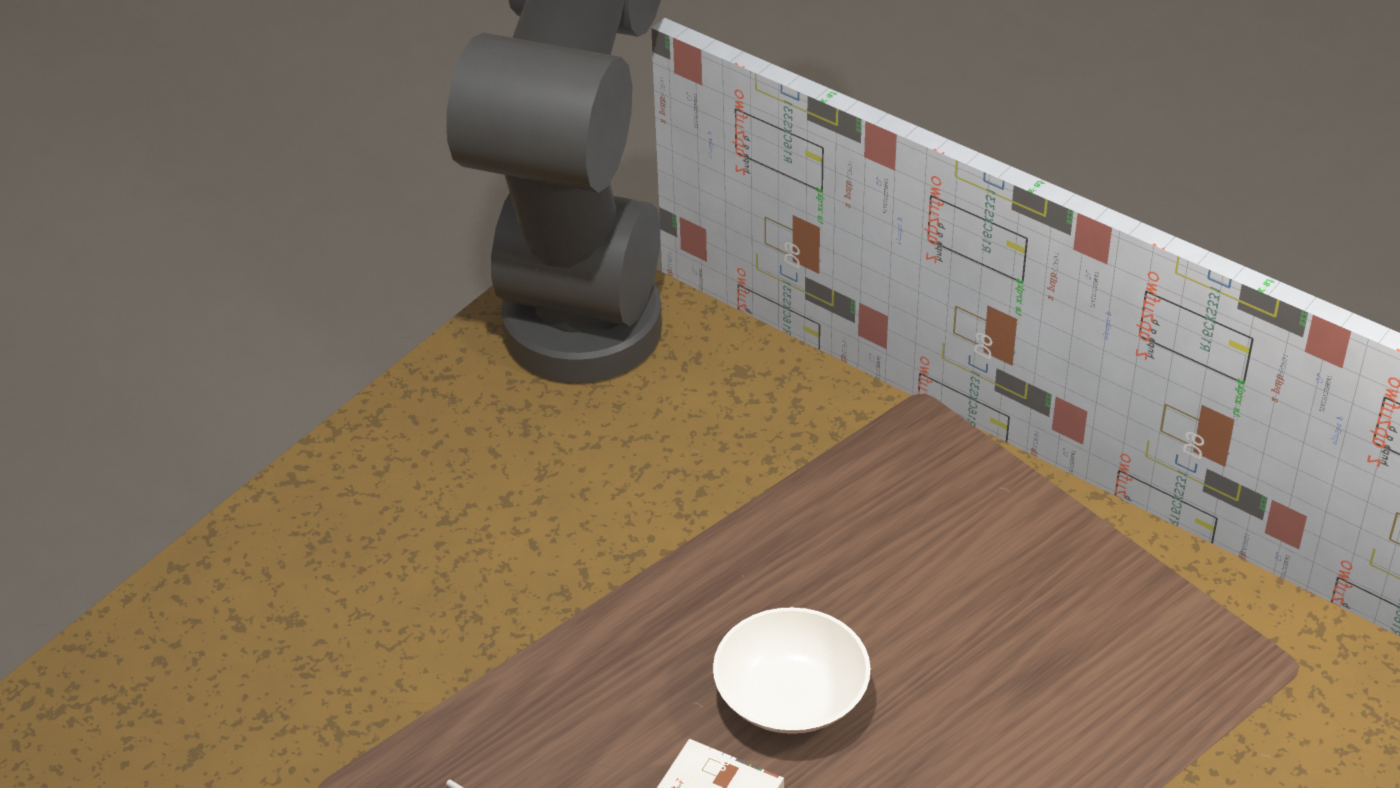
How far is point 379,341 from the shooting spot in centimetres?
318.5

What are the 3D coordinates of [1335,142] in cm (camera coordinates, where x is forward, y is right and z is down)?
(346.0, 96.9, -38.3)

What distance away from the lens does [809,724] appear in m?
1.665

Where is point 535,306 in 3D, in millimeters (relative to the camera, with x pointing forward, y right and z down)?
(1936, -140, -75)

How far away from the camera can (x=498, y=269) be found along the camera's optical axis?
1898 mm

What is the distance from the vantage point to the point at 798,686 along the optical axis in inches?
66.72

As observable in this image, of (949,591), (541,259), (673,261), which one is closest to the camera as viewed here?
(949,591)

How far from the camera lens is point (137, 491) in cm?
298.5

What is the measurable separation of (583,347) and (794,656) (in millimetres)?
360

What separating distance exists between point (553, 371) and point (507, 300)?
0.239 feet

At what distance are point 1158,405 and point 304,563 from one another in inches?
29.03

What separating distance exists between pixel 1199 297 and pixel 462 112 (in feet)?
2.027

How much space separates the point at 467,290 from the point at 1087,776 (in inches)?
70.36

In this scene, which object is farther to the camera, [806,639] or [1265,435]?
[1265,435]

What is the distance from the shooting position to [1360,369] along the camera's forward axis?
1792mm

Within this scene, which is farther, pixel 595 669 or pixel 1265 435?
pixel 1265 435

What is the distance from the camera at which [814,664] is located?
67.29 inches

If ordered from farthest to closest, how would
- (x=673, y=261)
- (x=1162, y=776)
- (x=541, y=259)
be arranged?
1. (x=673, y=261)
2. (x=541, y=259)
3. (x=1162, y=776)

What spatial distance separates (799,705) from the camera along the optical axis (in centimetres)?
168.2

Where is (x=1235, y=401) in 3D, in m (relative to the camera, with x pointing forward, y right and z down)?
(1.898, 0.448, 0.006)

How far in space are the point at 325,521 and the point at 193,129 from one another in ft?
6.094

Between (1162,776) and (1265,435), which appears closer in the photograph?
(1162,776)

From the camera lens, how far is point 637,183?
3427mm
